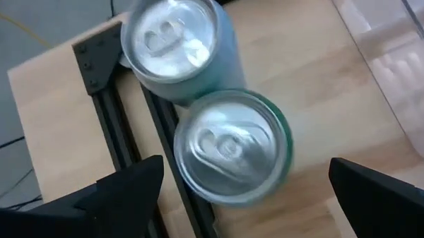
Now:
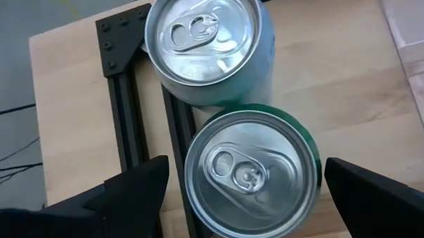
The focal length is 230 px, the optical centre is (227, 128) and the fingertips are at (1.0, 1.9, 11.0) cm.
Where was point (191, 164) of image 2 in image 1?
[179, 146]
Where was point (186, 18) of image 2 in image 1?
[156, 25]
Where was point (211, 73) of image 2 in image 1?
[186, 69]
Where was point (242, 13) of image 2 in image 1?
[202, 15]
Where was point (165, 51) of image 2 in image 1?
[142, 56]
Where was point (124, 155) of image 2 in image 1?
[118, 163]
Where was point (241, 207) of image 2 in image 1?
[227, 174]
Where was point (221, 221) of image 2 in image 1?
[212, 190]
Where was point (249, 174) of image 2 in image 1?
[230, 145]
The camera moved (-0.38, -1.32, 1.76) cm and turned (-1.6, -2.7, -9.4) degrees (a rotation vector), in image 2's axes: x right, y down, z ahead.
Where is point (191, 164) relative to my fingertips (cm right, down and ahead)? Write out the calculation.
Match in image 1: (179, 146)
Lens distortion: small
With the camera's turn undone = (179, 146) rotated by (1.6, 2.7, 9.4) degrees = (188, 132)
Disparity in y = 132 - 164 = -32 px
Pixels from centre = 132 - 128 = 4 px
Depth = (focal length * move down - pixels from centre * move ahead) / disparity = (230 * (-1.32) - 4 * 1.76) / (-32) = (-303.6 - 7.04) / (-32) = -310.64 / (-32) = 9.7 cm
Right of the camera = (x - centre x) * depth / focal length = (191 - 227) * 9.7 / 230 = -1.5 cm
Down from the camera = (y - centre y) * depth / focal length = (164 - 128) * 9.7 / 230 = 1.5 cm
From the fingertips = (right, down, depth) - fingertips = (-1.5, 1.5, 9.7) - (1.0, 1.9, 11.0) = (-2.5, -0.4, -1.3) cm
Between the fingers? maybe
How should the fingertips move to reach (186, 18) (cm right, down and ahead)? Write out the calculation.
Match in image 1: (156, 25)
Lens distortion: small
With the camera's turn undone = (156, 25) rotated by (1.6, 2.7, 9.4) degrees = (185, 9)
Disparity in y = 9 - 18 = -9 px, too small to triangulate
Estimated depth ~ 10.7 cm
Right of the camera = (x - centre x) * depth / focal length = (186 - 227) * 10.7 / 230 = -1.9 cm
Down from the camera = (y - centre y) * depth / focal length = (18 - 128) * 10.7 / 230 = -5.1 cm
From the fingertips = (right, down, depth) - fingertips = (-1.9, -5.1, 10.7) - (1.0, 1.9, 11.0) = (-2.9, -7.0, -0.3) cm
Between the fingers? no
